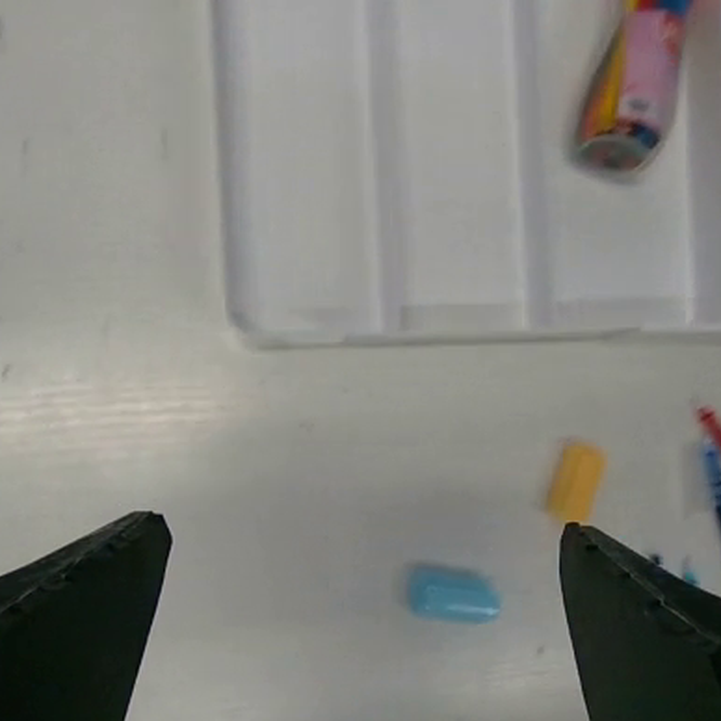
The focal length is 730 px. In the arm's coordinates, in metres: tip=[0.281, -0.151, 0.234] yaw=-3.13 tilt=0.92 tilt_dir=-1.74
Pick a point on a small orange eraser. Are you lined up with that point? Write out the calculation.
Small orange eraser: pixel (580, 469)
Spot straight below the gripper: (273, 492)
Error right in the picture ≈ 0.159 m
Error up in the picture ≈ 0.013 m
Picture right, in the arm's axes = (cos(yaw), sin(yaw)) = (cos(-3.13), sin(-3.13)) = (-1.000, -0.012)
Picture up, in the arm's axes = (-sin(yaw), cos(yaw)) = (0.012, -1.000)
Move = error right × picture right + error up × picture up = 0.159 × (-1.000, -0.012) + 0.013 × (0.012, -1.000) = (-0.159, -0.015) m
Target = tip + move = (0.281, -0.151) + (-0.159, -0.015) = (0.122, -0.166) m
Distance to move = √((-0.159)² + (-0.015)²) = 0.160 m
Lined up (within 0.02 m)? 0.160 ≥ 0.02, so no
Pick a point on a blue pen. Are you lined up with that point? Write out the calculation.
Blue pen: pixel (712, 463)
Spot straight below the gripper: (273, 492)
Error right in the picture ≈ 0.247 m
Error up in the picture ≈ 0.017 m
Picture right, in the arm's axes = (cos(yaw), sin(yaw)) = (cos(-3.13), sin(-3.13)) = (-1.000, -0.012)
Picture up, in the arm's axes = (-sin(yaw), cos(yaw)) = (0.012, -1.000)
Move = error right × picture right + error up × picture up = 0.247 × (-1.000, -0.012) + 0.017 × (0.012, -1.000) = (-0.247, -0.020) m
Target = tip + move = (0.281, -0.151) + (-0.247, -0.020) = (0.034, -0.171) m
Distance to move = √((-0.247)² + (-0.020)²) = 0.248 m
Lined up (within 0.02 m)? 0.248 ≥ 0.02, so no
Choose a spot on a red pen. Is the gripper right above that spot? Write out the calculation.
Red pen: pixel (708, 417)
Spot straight below the gripper: (273, 492)
Error right in the picture ≈ 0.245 m
Error up in the picture ≈ 0.043 m
Picture right, in the arm's axes = (cos(yaw), sin(yaw)) = (cos(-3.13), sin(-3.13)) = (-1.000, -0.012)
Picture up, in the arm's axes = (-sin(yaw), cos(yaw)) = (0.012, -1.000)
Move = error right × picture right + error up × picture up = 0.245 × (-1.000, -0.012) + 0.043 × (0.012, -1.000) = (-0.244, -0.046) m
Target = tip + move = (0.281, -0.151) + (-0.244, -0.046) = (0.037, -0.197) m
Distance to move = √((-0.244)² + (-0.046)²) = 0.248 m
Lined up (within 0.02 m)? 0.248 ≥ 0.02, so no
